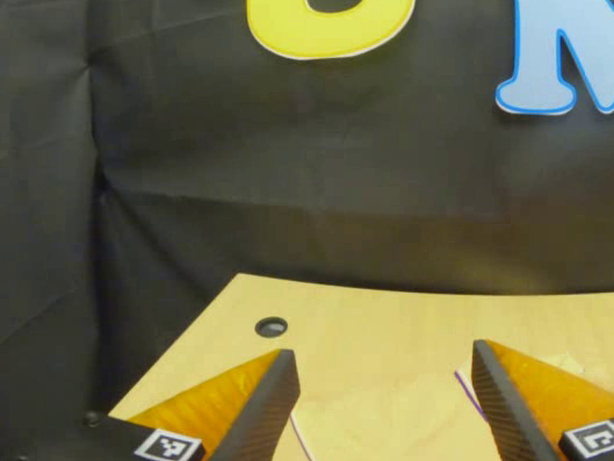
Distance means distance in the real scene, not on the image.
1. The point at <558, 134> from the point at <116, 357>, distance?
approx 1.248 m
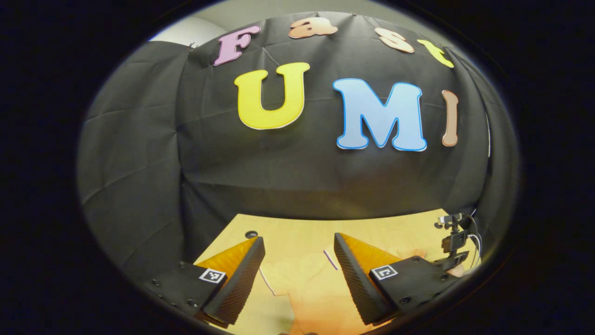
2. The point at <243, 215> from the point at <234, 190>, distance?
approx 0.159 m
